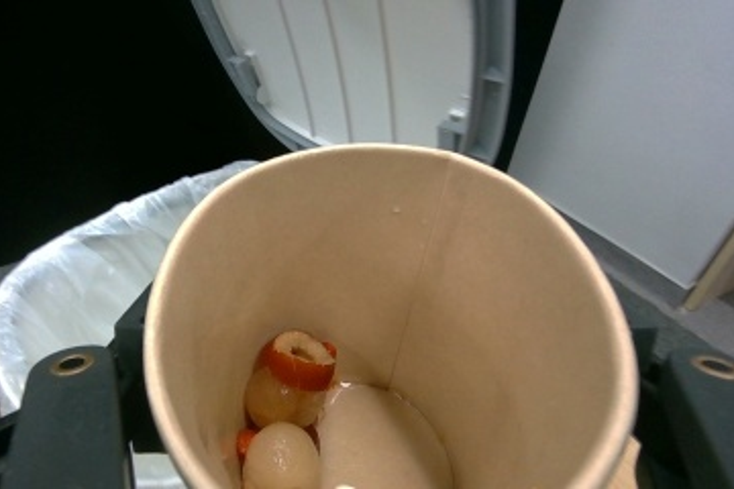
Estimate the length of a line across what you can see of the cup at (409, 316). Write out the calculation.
Real size ≈ 7.3 cm
Endpoints: (147, 316), (622, 316)
Size in the image = 622 - 147 = 475 px
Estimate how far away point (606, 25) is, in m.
1.25
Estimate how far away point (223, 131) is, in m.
1.22
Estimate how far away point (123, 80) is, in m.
1.05
